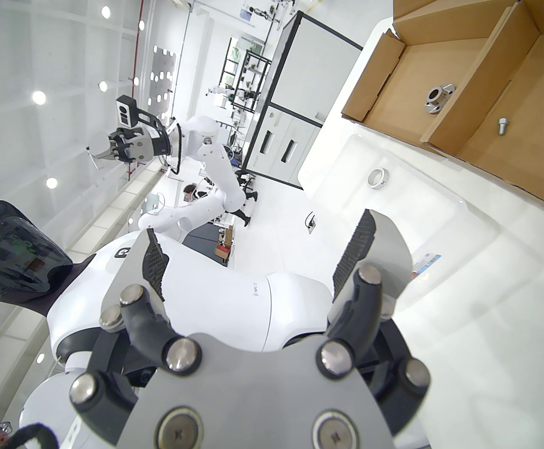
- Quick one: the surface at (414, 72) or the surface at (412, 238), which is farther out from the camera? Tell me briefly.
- the surface at (414, 72)
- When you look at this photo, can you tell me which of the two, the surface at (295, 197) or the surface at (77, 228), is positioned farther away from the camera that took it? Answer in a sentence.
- The surface at (77, 228) lies farther out.
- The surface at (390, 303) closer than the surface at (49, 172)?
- yes
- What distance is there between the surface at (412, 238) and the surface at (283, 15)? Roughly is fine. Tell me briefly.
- Best guess: 7.1 m.
